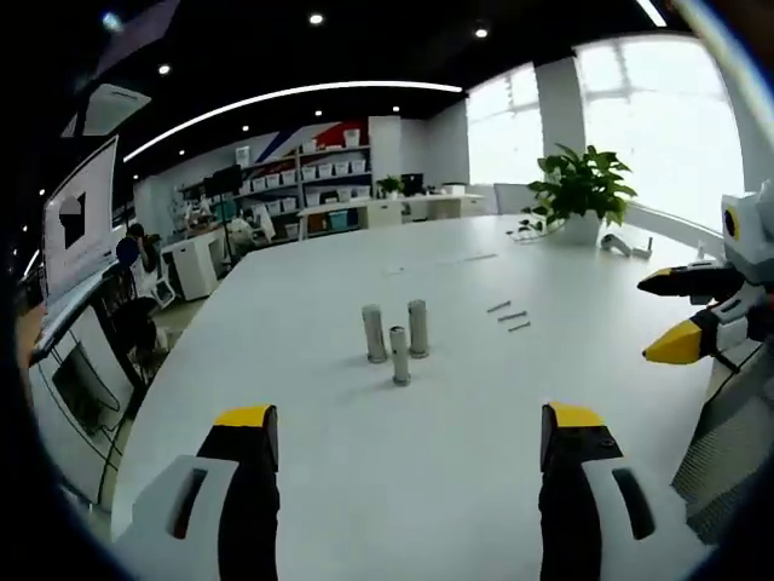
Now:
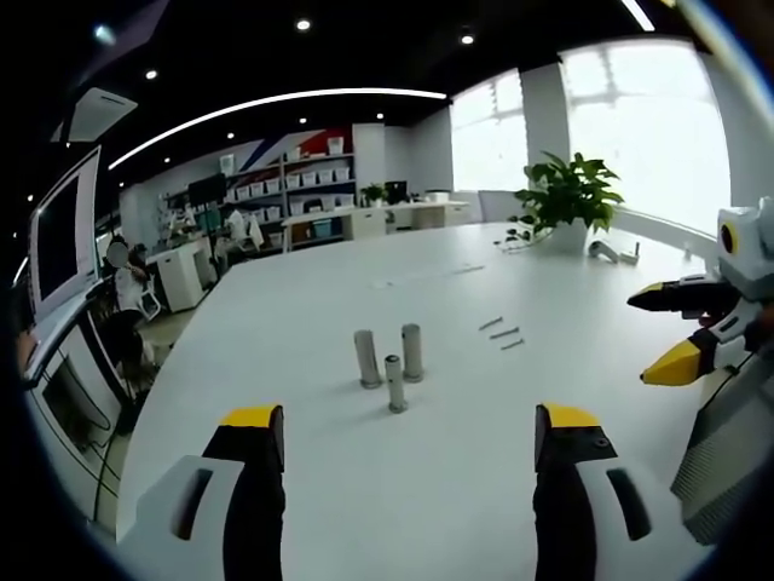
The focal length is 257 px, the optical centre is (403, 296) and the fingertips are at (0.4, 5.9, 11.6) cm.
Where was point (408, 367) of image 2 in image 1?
[414, 343]
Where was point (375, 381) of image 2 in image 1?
[381, 356]
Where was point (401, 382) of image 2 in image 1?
[406, 355]
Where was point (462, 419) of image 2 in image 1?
[466, 397]
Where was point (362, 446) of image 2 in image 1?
[365, 419]
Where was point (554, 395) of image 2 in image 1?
[561, 380]
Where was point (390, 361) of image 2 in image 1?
[394, 331]
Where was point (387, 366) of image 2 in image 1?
[392, 338]
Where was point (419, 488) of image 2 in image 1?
[420, 464]
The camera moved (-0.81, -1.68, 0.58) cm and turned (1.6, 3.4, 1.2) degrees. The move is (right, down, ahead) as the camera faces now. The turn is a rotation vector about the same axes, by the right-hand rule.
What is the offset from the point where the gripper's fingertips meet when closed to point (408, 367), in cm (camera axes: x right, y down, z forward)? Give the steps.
In image 1: (414, 343)
Lens distortion: small
Without the rotation = (414, 343) rotated by (-1.6, -3.4, -1.2) degrees = (400, 350)
Parallax in y = 350 - 367 = -17 px
Pixels from centre = 350 - 296 = 54 px
Depth = (focal length * move down - pixels from centre * move ahead) / parallax = (257 * (-1.68) - 54 * 0.58) / (-17) = (-431.76 - 31.32) / (-17) = -463.08 / (-17) = 27.2 cm
Right of the camera ≈ 0.5 cm
Down from the camera ≈ 7.7 cm
From the fingertips = (right, down, depth) - fingertips = (0.5, 7.7, 27.2) - (0.4, 5.9, 11.6) = (0.1, 1.8, 15.6) cm
Between the fingers? no
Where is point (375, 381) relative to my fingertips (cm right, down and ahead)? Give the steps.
In image 1: (381, 356)
Lens distortion: too large to triangulate
Depth ≈ 26.9 cm
Right of the camera ≈ -3.1 cm
Down from the camera ≈ 9.4 cm
From the fingertips = (right, down, depth) - fingertips = (-3.1, 9.4, 26.9) - (0.4, 5.9, 11.6) = (-3.5, 3.5, 15.3) cm
Between the fingers? no
